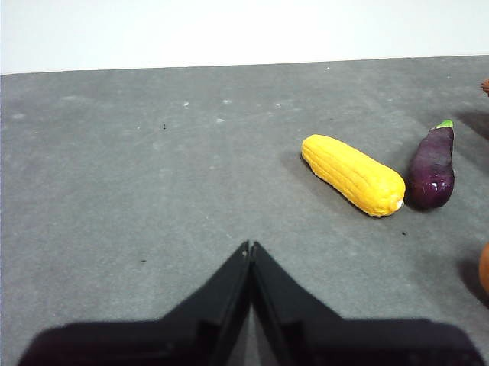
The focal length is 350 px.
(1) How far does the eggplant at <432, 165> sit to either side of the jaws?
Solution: About 16.9 centimeters right, I think.
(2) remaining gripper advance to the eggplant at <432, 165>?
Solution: About 19.5 centimeters.
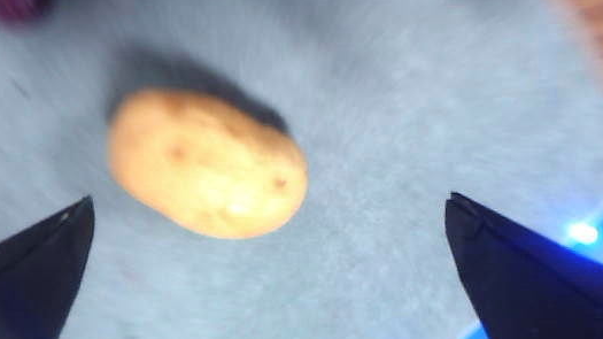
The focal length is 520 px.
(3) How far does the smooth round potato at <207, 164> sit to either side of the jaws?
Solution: About 2.7 centimeters left, I think.
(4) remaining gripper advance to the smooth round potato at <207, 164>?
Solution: About 8.3 centimeters.
